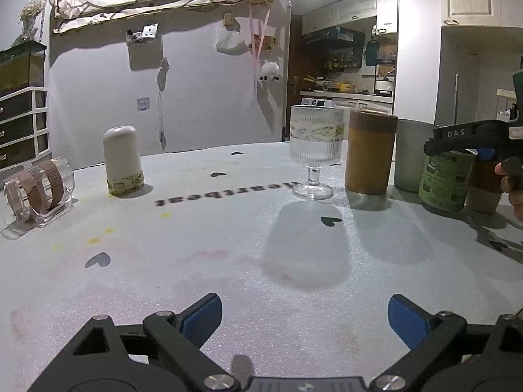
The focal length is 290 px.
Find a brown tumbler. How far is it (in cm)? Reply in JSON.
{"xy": [371, 129], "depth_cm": 37.6}
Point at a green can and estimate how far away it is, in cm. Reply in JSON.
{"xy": [446, 172], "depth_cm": 33.4}
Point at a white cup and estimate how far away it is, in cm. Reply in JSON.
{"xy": [412, 133], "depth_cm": 40.3}
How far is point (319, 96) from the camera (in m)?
2.908
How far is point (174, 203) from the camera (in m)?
0.358
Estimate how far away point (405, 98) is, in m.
1.887
